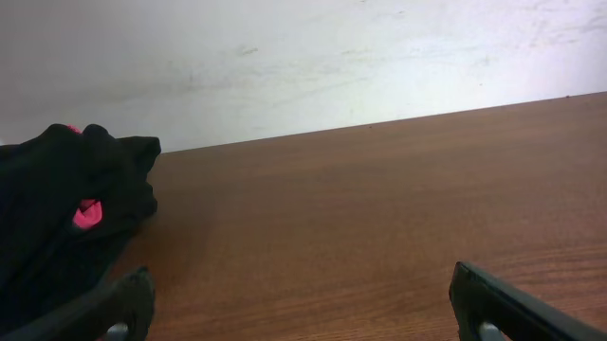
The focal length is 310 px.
Seen from the camera, the spot at pixel 507,104 lies at a depth of 64.3 centimeters.
Straight-line distance, the spot at pixel 52,185 to the spot at pixel 507,104: 76.2 centimeters.
When the spot at pixel 372,198 and the spot at pixel 179,85 are compared by distance to the camera, the closer is the spot at pixel 372,198.
The estimated depth of the spot at pixel 581,127 from the camera is 52.2 centimeters.
The segment joining the spot at pixel 179,85 and the spot at pixel 372,198 has a length of 40.1 centimeters.
